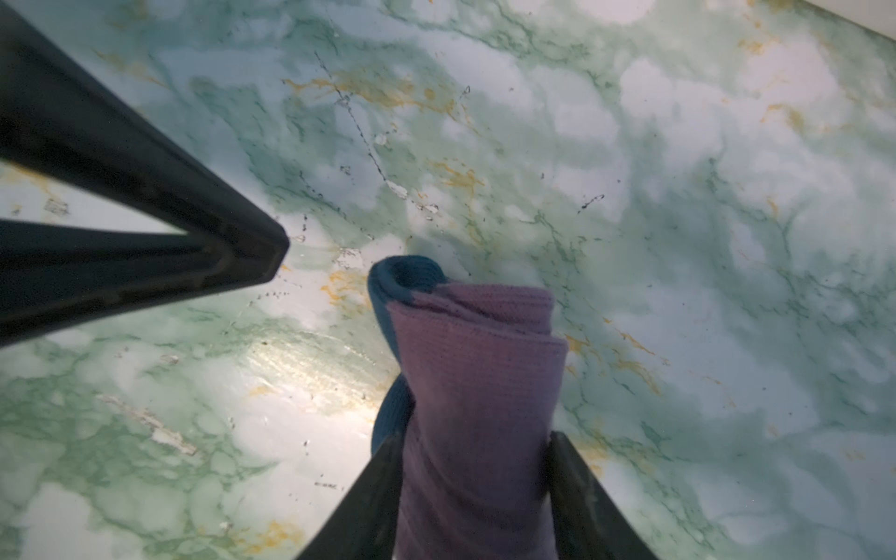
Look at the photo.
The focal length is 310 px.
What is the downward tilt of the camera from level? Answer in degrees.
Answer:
Approx. 89°.
